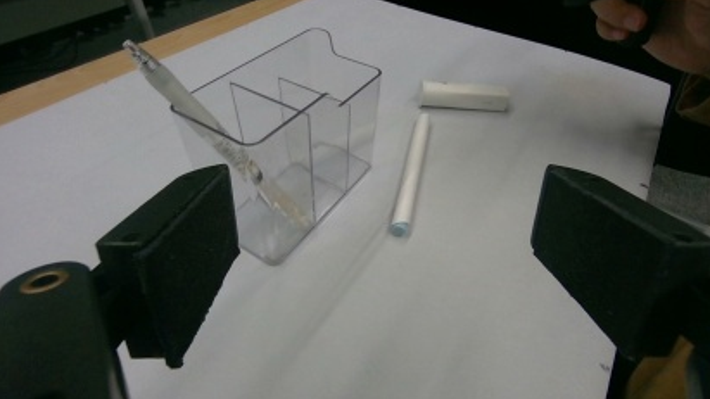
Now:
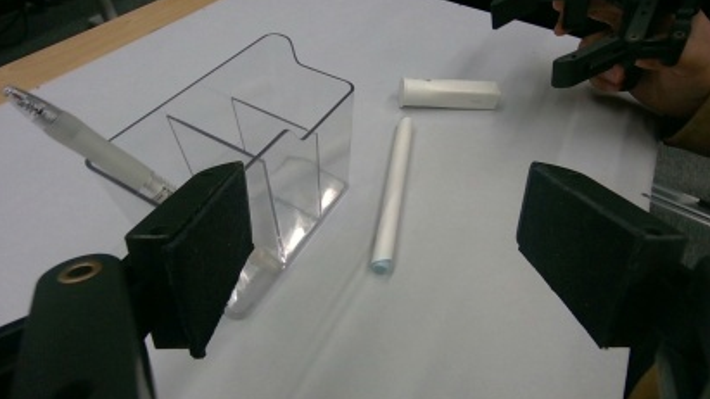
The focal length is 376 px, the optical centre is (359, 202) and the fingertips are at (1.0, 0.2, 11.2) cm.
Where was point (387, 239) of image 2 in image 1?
[406, 206]
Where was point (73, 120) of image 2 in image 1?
[167, 72]
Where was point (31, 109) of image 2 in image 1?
[140, 60]
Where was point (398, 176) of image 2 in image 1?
[416, 158]
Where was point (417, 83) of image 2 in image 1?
[434, 85]
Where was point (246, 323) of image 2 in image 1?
[279, 269]
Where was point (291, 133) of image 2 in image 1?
[329, 99]
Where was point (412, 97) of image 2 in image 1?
[429, 97]
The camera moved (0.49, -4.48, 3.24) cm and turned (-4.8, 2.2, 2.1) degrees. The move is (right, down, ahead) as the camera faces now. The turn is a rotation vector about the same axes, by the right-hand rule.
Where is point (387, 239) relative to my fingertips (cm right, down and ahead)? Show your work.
In image 1: (406, 206)
Lens distortion: small
Without the rotation = (406, 206) rotated by (4.8, -2.2, -2.1) degrees = (391, 173)
Parallax in y = 173 - 239 = -66 px
Pixels from centre = 173 - 202 = -29 px
Depth = (focal length × move down - pixels from centre × move ahead) / parallax = (376 × (-4.48) - (-29) × 3.24) / (-66) = (-1684.48 - (-93.96)) / (-66) = -1590.52 / (-66) = 24.1 cm
Right of the camera = (x - centre x) × depth / focal length = (387 - 359) × 24.1 / 376 = 1.8 cm
Down from the camera = (y - centre y) × depth / focal length = (239 - 202) × 24.1 / 376 = 2.4 cm
From the fingertips = (right, down, depth) - fingertips = (1.8, 2.4, 24.1) - (1.0, 0.2, 11.2) = (0.8, 2.2, 12.9) cm
Between the fingers? no
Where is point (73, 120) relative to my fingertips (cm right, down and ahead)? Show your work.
In image 1: (167, 72)
Lens distortion: small
Without the rotation = (167, 72) rotated by (4.8, -2.2, -2.1) degrees = (136, 40)
Parallax in y = 40 - 120 = -80 px
Pixels from centre = 40 - 202 = -162 px
Depth = (focal length × move down - pixels from centre × move ahead) / parallax = (376 × (-4.48) - (-162) × 3.24) / (-80) = (-1684.48 - (-524.88)) / (-80) = -1159.6 / (-80) = 14.5 cm
Right of the camera ≈ -11.2 cm
Down from the camera ≈ -3.2 cm
From the fingertips = (right, down, depth) - fingertips = (-11.2, -3.2, 14.5) - (1.0, 0.2, 11.2) = (-12.2, -3.4, 3.3) cm
Between the fingers? no
